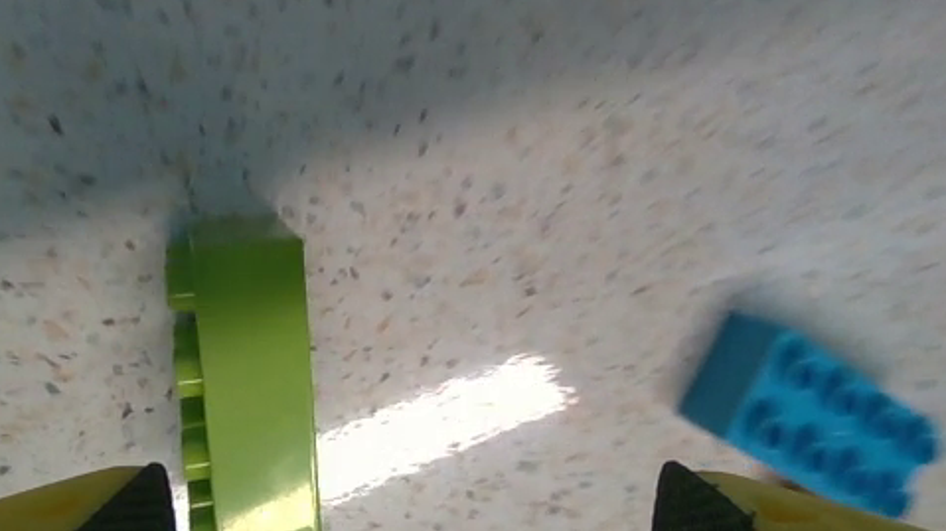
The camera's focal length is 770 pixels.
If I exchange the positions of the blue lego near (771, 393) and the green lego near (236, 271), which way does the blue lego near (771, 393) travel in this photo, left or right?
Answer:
Left.
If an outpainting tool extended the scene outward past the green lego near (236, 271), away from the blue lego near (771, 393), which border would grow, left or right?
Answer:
Left.
